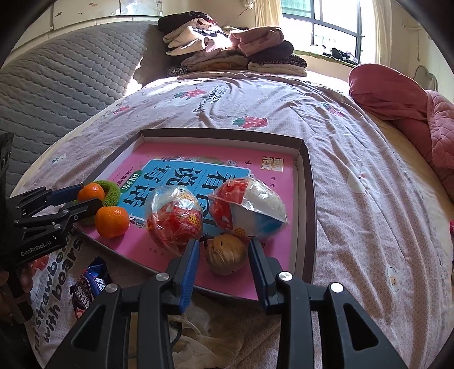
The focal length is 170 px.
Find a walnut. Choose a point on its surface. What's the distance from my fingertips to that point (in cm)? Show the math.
Where the fingertips would meet: pixel (226, 246), depth: about 12.9 cm
Walnut: pixel (226, 253), depth: about 12.2 cm
Forward = object depth - fingertip depth = 12.2 - 12.9 = -0.7 cm
Right of the fingertips: about -0.1 cm
Down from the fingertips: about 0.3 cm
Straight-line distance = sqrt(forward^2 + right^2 + down^2) = sqrt((-0.7)^2 + (-0.1)^2 + 0.3^2) = 0.8 cm
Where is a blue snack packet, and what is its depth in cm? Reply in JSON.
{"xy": [88, 287], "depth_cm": 9.9}
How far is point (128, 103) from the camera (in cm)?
53.8
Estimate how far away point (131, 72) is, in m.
0.74
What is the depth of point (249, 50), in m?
0.76
